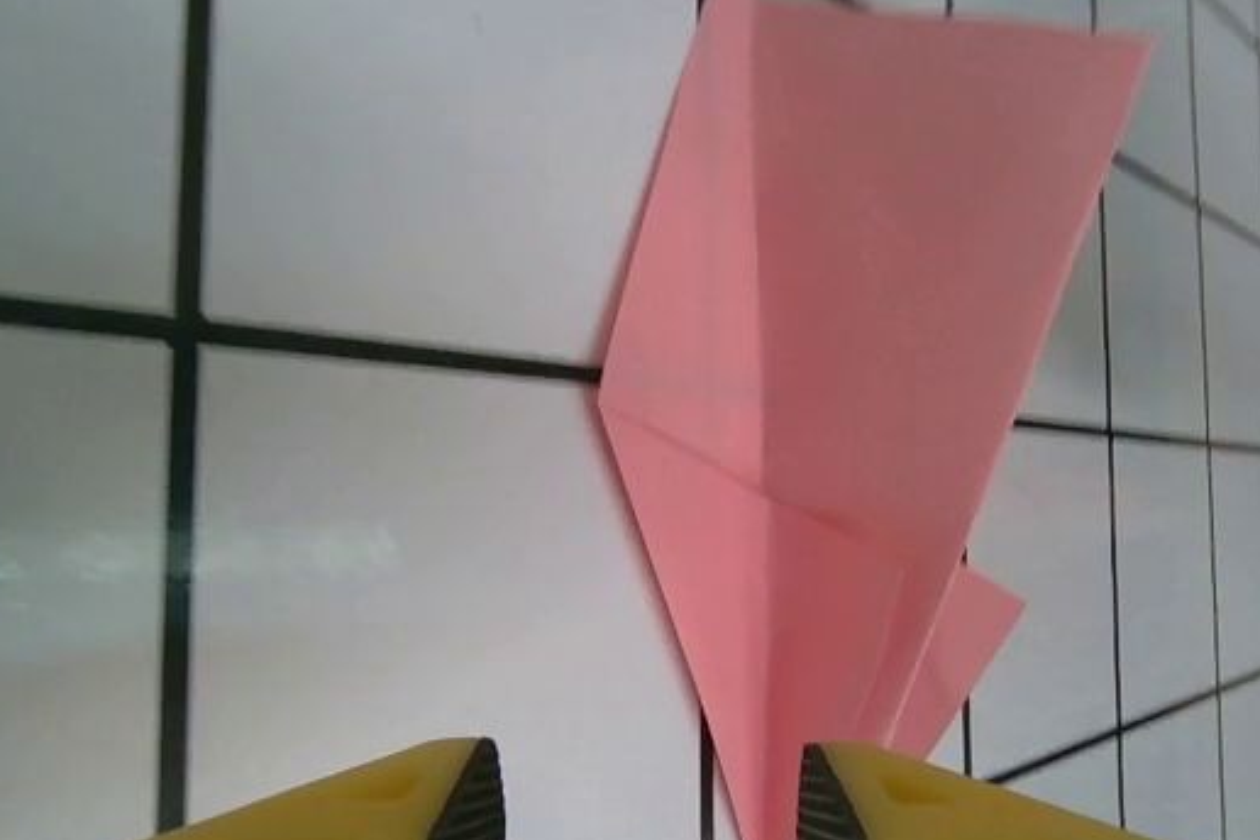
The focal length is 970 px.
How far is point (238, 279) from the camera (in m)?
0.132
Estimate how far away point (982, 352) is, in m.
0.190
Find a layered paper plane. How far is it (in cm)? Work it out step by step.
Pixel: (868, 208)
Opposite edges: (735, 818), (920, 18)
Size in pixels = √((920 - 735)² + (818 - 18)²) = 821 px
Real size ≈ 16.6 cm
Depth = focal length · real size / size in pixels = 970 · 16.6 / 821 = 19.6 cm
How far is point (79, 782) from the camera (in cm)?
11.6
